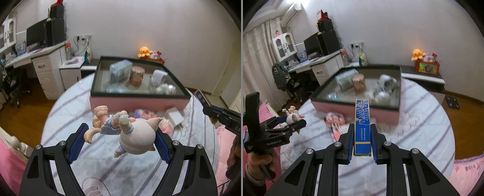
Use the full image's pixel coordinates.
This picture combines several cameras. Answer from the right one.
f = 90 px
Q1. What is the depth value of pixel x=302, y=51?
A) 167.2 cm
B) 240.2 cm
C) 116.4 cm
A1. A) 167.2 cm

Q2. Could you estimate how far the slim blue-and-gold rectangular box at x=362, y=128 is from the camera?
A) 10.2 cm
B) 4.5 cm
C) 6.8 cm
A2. A) 10.2 cm

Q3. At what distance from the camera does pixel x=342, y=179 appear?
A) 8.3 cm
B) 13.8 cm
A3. B) 13.8 cm

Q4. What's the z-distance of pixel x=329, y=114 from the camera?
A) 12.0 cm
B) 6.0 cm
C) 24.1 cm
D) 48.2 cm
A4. C) 24.1 cm

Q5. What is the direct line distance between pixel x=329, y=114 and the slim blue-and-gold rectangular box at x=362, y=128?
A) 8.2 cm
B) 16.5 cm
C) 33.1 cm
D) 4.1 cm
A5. B) 16.5 cm

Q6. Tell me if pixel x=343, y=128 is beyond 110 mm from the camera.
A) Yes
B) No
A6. A) Yes

